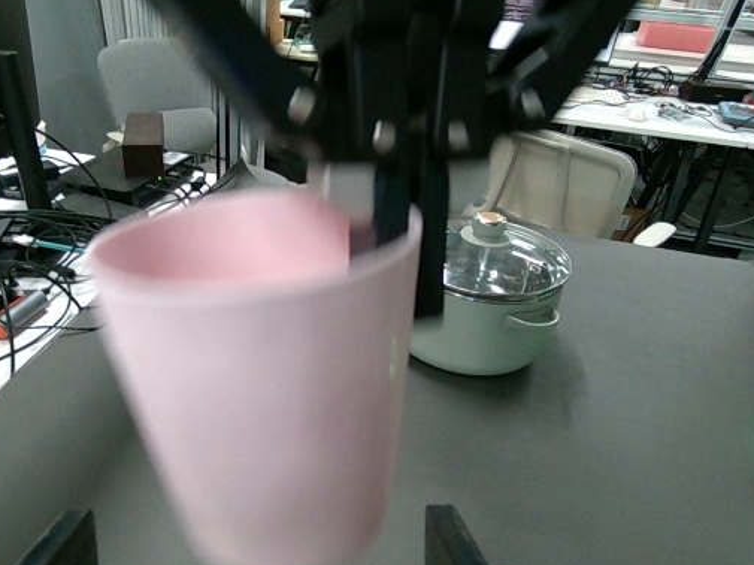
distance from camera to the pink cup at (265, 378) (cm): 17.9
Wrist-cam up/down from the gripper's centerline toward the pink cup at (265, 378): up
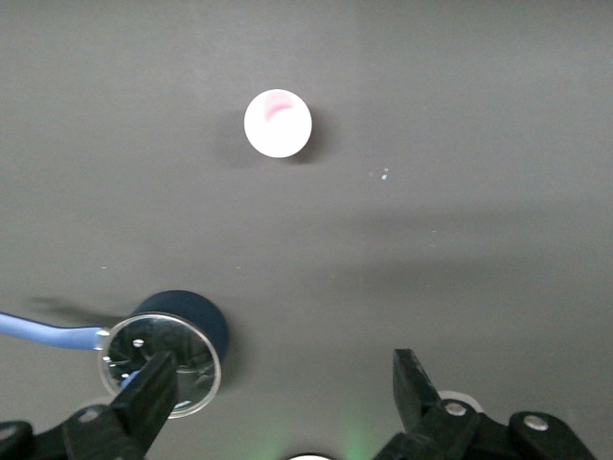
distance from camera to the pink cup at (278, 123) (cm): 49.8
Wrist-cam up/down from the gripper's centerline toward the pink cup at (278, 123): up
